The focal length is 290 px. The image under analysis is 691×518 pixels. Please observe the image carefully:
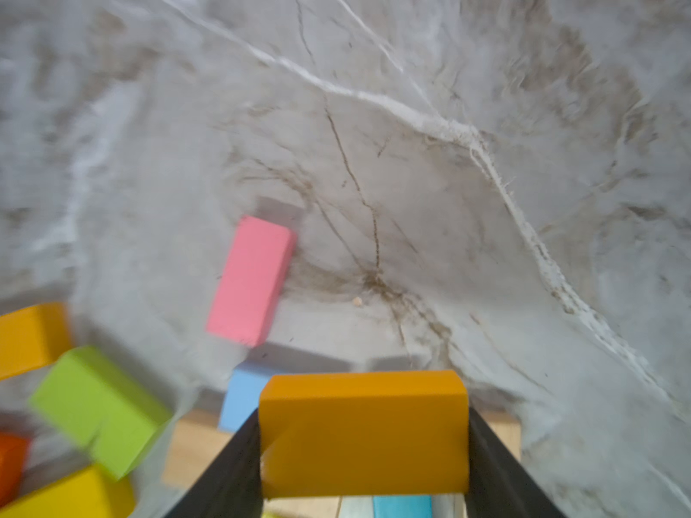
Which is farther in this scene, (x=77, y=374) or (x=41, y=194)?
(x=41, y=194)

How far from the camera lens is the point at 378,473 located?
0.265 ft

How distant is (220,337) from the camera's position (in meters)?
0.167

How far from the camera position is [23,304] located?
6.89 inches

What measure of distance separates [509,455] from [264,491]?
0.217ft

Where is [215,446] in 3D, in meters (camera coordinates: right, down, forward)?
(-0.063, 0.086, 0.149)

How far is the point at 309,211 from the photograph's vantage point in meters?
0.169

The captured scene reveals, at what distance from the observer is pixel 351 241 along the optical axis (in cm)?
16.6

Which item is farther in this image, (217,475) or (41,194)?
(41,194)

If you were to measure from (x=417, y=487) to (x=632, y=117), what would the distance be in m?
0.221

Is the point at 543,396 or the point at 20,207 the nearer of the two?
the point at 543,396

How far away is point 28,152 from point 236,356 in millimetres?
165

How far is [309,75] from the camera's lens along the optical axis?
17.5 cm

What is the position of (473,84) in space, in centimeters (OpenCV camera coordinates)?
(7.7, -9.8, 16.9)

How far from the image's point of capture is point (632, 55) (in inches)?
6.44

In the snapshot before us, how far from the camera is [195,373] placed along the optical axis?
16.6 cm

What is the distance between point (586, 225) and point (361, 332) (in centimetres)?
14.2

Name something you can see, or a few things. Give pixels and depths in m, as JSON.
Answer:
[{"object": "pink block", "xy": [251, 280], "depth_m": 0.153}, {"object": "short orange-yellow block", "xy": [362, 433], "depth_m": 0.081}]
